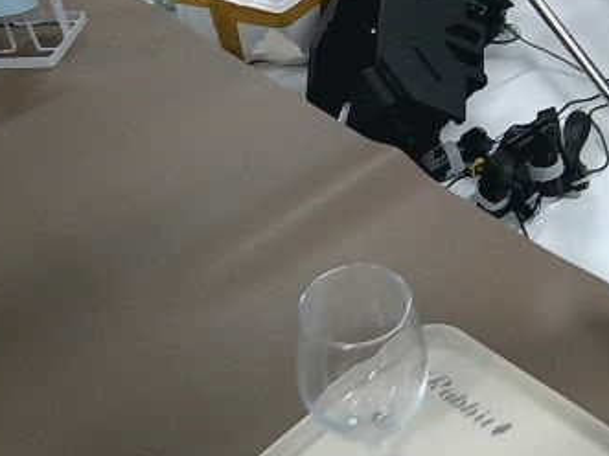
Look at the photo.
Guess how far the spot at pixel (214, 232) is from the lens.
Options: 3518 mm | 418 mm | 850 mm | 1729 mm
850 mm
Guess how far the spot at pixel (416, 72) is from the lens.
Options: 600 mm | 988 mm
988 mm
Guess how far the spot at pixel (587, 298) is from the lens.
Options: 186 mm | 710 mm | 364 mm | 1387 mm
710 mm
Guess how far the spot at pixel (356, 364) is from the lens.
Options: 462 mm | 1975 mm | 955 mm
462 mm
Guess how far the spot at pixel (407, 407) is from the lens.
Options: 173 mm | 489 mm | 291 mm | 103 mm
489 mm
